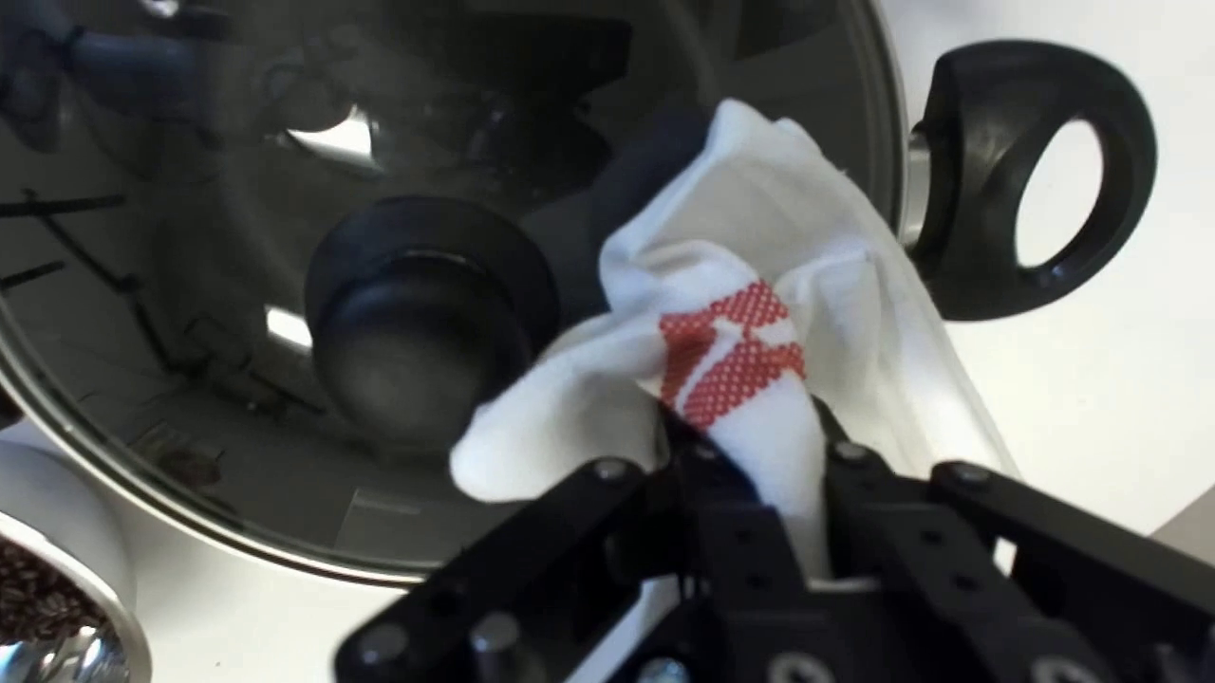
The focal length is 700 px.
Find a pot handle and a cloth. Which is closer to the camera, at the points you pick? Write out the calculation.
Pot handle: at (1014, 86), depth ≈ 25.0 cm
Cloth: at (774, 314), depth ≈ 13.7 cm
Depths: 13.7 < 25.0
Answer: cloth
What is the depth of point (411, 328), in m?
0.164
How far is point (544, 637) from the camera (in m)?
0.097
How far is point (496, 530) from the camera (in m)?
0.105
